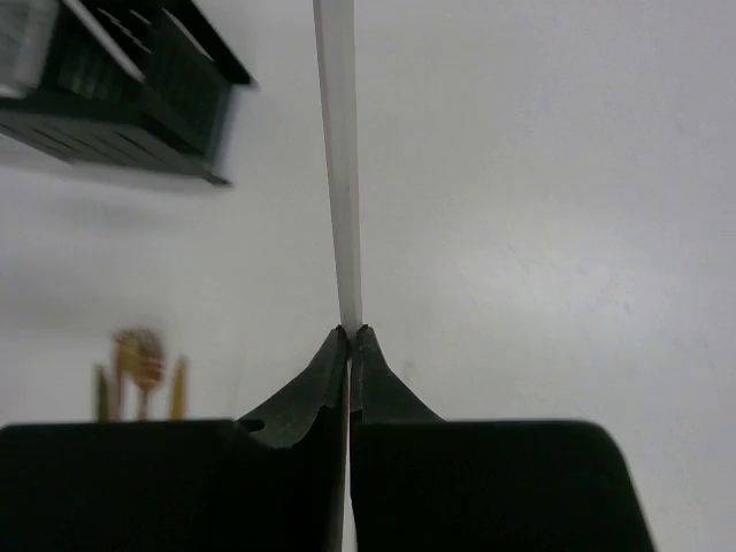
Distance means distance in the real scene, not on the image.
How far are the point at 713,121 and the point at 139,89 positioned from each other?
1.409ft

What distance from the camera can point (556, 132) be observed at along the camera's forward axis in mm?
374

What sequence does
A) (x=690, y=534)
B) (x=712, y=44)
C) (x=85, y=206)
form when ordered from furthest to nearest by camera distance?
1. (x=85, y=206)
2. (x=712, y=44)
3. (x=690, y=534)

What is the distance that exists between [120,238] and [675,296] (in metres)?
0.486

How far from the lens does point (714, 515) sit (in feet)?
1.068

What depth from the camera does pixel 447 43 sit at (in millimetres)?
398

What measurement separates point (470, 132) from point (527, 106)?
2.02 inches

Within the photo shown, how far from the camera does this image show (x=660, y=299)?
1.139 ft

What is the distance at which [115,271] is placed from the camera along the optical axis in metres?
0.431

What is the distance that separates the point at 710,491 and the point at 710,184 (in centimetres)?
23.0

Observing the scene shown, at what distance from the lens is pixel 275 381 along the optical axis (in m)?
0.393

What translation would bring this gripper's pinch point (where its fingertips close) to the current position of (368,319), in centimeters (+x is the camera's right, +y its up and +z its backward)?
(0.4, -1.4, -23.6)

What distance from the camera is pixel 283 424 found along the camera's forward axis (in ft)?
0.241

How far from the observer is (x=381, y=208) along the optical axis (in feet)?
1.287

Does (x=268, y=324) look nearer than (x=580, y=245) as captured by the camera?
No

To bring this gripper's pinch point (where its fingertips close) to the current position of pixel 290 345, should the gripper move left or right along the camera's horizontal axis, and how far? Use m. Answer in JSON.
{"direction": "left", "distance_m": 0.064}

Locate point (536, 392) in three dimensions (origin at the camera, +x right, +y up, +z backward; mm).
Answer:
(130, -89, -355)

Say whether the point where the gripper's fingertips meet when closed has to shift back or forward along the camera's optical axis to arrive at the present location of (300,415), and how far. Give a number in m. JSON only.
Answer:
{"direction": "back", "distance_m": 0.071}

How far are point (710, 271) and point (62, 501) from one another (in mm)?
421

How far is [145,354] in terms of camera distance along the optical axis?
1.363ft

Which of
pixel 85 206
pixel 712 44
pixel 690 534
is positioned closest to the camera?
pixel 690 534

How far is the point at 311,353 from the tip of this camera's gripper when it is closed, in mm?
249

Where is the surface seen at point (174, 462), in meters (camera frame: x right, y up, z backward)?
(-0.014, -0.013, -0.032)

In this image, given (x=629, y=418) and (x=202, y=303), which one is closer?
(x=629, y=418)

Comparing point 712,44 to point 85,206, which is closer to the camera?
point 712,44

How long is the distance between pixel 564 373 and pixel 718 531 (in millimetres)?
150

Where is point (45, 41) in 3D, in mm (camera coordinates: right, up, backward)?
(-233, 171, -323)
